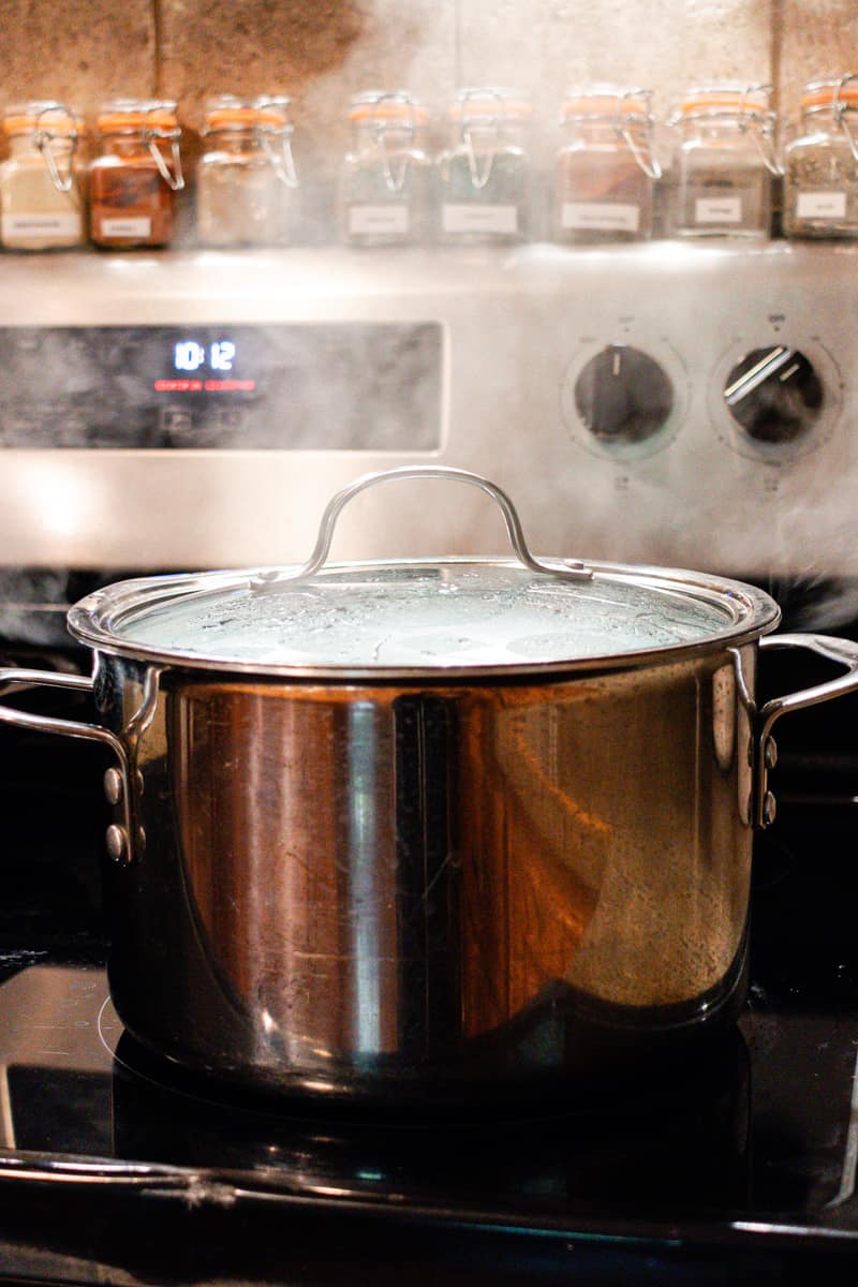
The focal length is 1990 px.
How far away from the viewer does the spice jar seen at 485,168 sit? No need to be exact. The depth is 104 centimetres.
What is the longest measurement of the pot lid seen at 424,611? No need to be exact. It comes to about 27 centimetres.
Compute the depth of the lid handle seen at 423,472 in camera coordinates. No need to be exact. Estimated at 77 centimetres.
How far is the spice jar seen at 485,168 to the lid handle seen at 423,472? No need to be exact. Just about 33 centimetres.
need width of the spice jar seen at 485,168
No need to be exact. 5 centimetres
